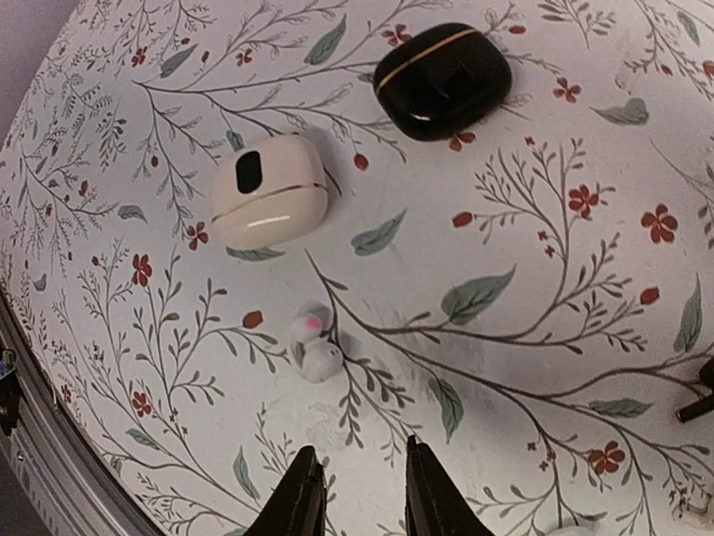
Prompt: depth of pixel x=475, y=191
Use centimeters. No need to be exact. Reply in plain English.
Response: Along the camera's viewing axis, pixel x=475, y=191 is 14 centimeters out.

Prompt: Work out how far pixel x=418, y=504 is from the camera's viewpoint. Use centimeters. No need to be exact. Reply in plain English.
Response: Pixel x=418, y=504 is at a depth of 7 centimeters.

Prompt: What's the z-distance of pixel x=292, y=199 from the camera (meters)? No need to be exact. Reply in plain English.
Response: The estimated depth of pixel x=292, y=199 from the camera is 0.14 meters.

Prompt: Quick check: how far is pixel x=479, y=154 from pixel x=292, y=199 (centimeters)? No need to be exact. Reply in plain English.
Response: The estimated distance from pixel x=292, y=199 to pixel x=479, y=154 is 8 centimeters.

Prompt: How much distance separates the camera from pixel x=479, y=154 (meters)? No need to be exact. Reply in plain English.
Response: From where the picture was taken, pixel x=479, y=154 is about 0.14 meters away.

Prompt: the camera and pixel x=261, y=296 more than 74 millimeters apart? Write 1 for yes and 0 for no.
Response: 1

